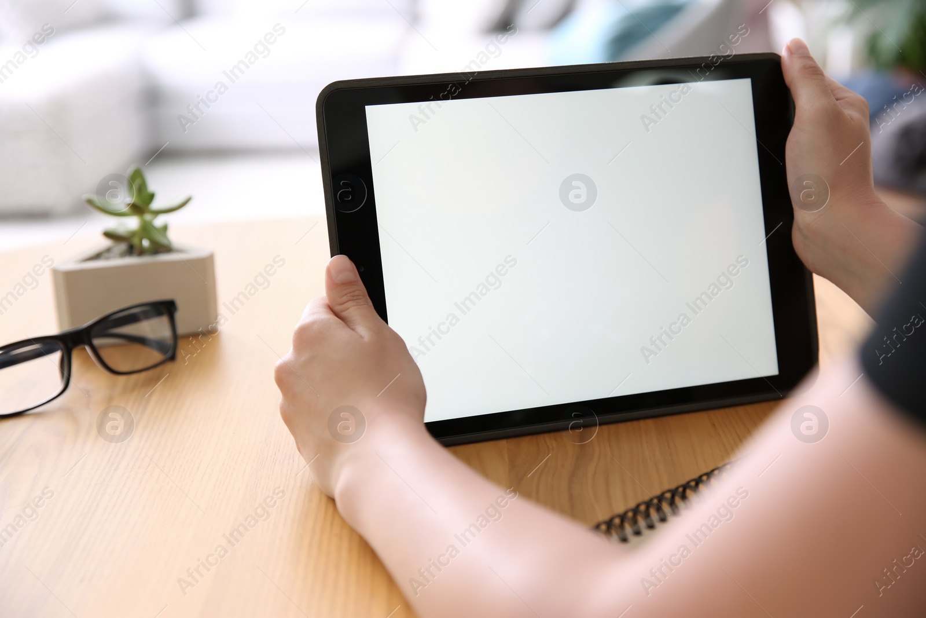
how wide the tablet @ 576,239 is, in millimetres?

246 mm

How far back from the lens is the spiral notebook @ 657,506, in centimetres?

42.1 cm

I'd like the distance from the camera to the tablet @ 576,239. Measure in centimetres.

47.5 cm

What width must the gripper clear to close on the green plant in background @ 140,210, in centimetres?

5.6 cm

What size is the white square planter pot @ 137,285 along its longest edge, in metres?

0.098 m

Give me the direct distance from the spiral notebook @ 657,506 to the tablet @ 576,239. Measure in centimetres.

13.8 cm

